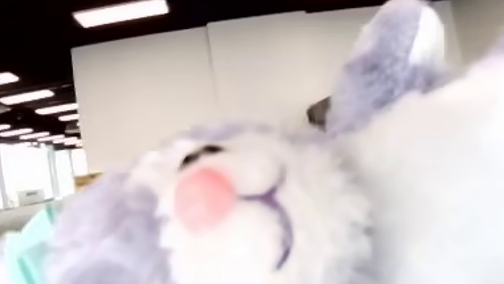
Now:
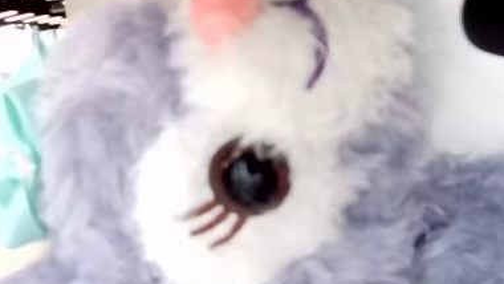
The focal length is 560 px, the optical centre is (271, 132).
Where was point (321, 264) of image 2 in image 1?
out of view
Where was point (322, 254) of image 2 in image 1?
out of view
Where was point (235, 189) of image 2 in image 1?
out of view
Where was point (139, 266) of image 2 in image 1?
out of view
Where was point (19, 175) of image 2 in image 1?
out of view
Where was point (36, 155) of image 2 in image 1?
out of view
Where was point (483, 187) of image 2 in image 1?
out of view
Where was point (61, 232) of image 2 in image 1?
out of view
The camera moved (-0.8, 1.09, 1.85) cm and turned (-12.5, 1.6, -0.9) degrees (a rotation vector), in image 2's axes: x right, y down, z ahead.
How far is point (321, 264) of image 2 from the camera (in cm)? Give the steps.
In image 1: out of view, so can't triangulate
Estimated depth ≈ 11.6 cm
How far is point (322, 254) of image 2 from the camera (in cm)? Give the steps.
In image 1: out of view, so can't triangulate
Estimated depth ≈ 11.6 cm
